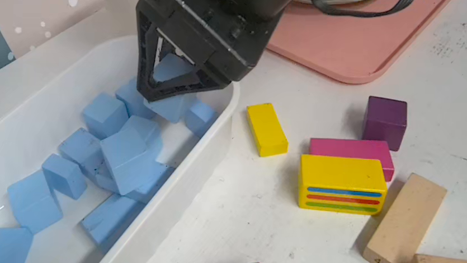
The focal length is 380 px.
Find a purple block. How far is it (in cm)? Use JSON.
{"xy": [387, 113], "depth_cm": 31.2}
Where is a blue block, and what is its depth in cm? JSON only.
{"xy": [6, 244], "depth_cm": 28.7}
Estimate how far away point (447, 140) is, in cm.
32.0
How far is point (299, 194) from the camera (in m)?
0.289
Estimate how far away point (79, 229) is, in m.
0.307
